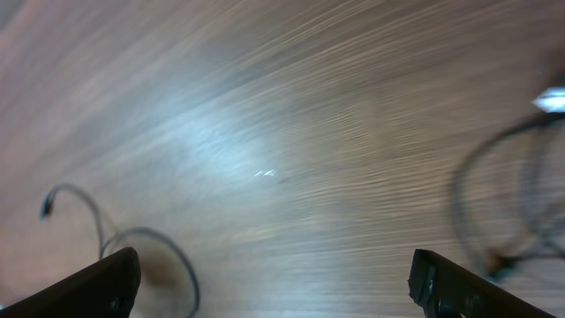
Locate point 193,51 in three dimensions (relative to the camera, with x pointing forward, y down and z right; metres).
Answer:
(0.288, -0.107, -0.087)

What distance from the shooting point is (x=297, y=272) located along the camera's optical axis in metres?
0.287

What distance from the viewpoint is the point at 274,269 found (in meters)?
0.299

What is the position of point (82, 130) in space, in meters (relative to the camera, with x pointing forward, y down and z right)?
(0.388, -0.038, -0.269)

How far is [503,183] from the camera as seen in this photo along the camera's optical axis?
20.1 cm

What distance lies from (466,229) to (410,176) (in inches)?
2.24

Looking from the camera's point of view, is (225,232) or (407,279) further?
(225,232)

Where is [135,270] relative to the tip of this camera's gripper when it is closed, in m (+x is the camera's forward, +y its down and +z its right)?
(-0.002, 0.002, -0.047)

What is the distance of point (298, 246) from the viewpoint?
0.281 m

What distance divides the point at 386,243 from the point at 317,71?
15.7 cm

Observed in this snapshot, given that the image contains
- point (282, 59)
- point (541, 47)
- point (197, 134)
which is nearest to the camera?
point (541, 47)

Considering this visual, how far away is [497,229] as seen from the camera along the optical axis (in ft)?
0.683

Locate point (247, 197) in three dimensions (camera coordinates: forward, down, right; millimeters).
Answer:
(295, 40, -33)

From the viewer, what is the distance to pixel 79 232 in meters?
0.440

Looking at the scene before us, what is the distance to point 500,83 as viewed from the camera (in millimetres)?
191

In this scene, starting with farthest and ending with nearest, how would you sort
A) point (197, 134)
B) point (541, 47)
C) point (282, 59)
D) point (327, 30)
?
point (197, 134) > point (282, 59) > point (327, 30) > point (541, 47)

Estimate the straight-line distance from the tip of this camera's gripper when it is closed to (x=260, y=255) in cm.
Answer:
22.0

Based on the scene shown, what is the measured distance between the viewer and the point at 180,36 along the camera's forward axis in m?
0.291

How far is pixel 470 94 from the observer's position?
199mm

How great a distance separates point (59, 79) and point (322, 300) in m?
0.437

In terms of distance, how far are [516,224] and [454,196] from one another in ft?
0.143

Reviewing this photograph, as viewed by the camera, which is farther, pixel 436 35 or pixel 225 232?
pixel 225 232

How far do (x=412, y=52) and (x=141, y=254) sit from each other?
1.295ft

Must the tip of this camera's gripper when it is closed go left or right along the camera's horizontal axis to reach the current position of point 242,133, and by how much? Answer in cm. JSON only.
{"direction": "left", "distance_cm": 3.7}

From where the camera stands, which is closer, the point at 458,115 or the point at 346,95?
the point at 458,115

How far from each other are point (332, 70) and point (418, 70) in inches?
2.55

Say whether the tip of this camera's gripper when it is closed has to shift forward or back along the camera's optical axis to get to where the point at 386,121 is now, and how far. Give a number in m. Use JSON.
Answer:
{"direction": "forward", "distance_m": 0.130}
